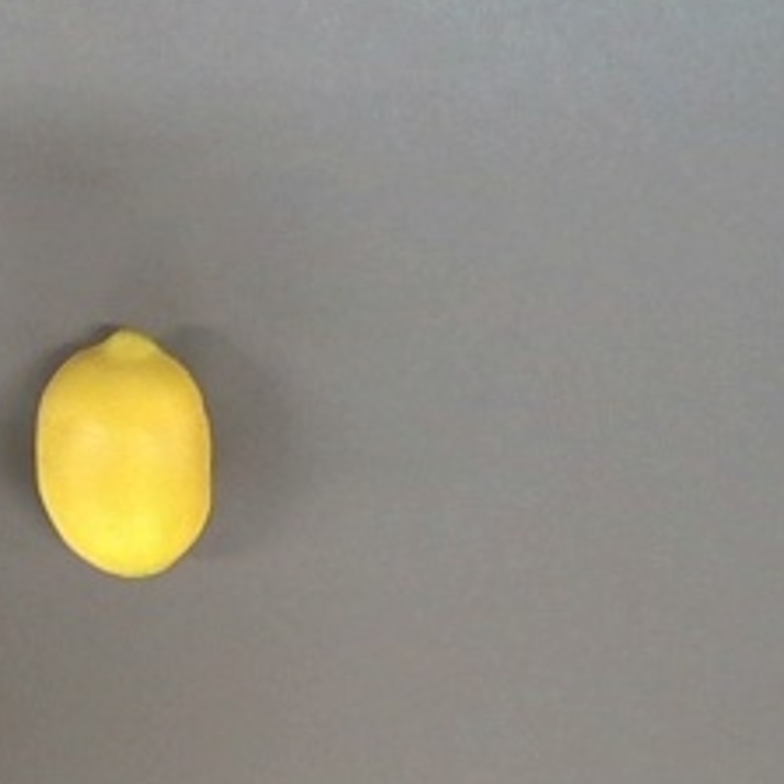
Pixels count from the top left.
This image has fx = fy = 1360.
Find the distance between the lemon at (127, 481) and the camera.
46.9 cm
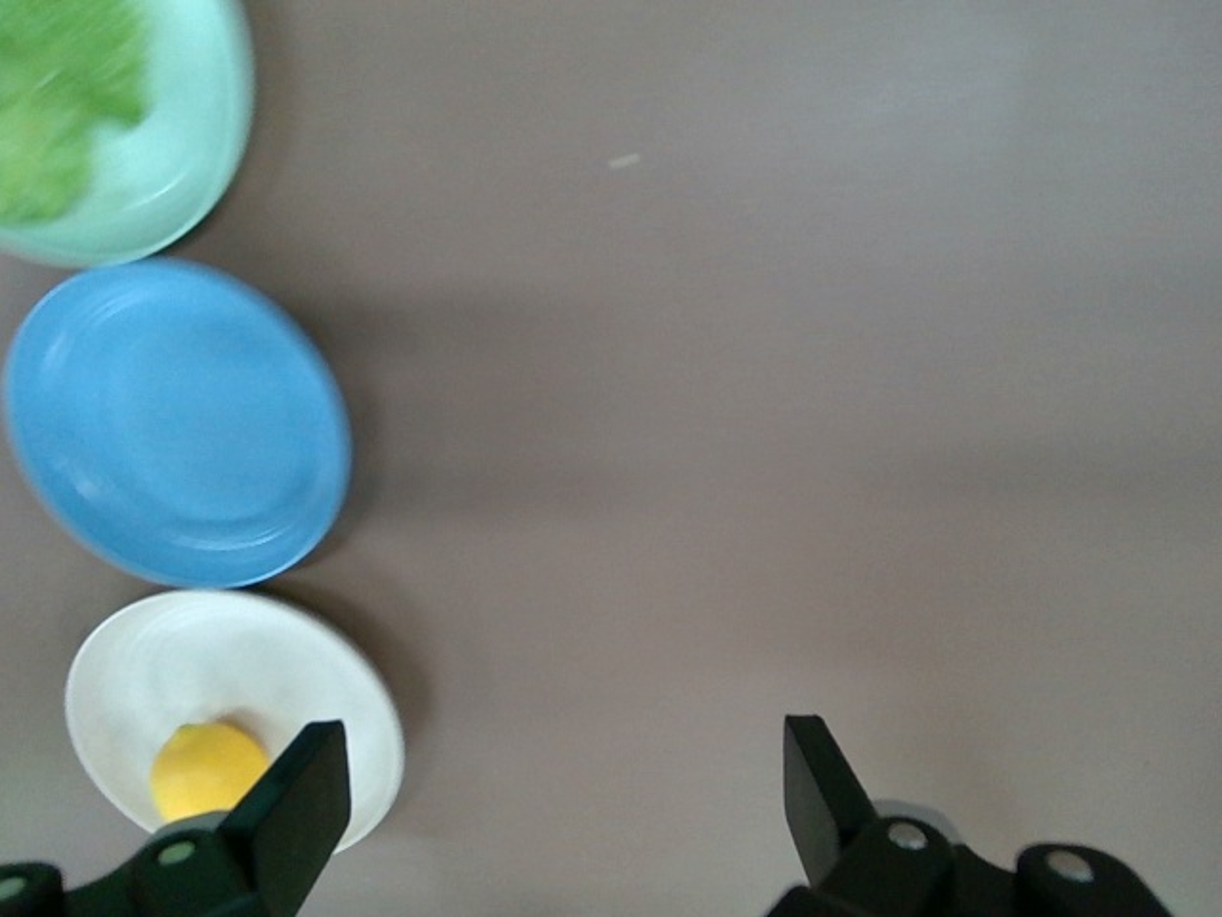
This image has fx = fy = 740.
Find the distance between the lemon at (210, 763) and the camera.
45.7 cm
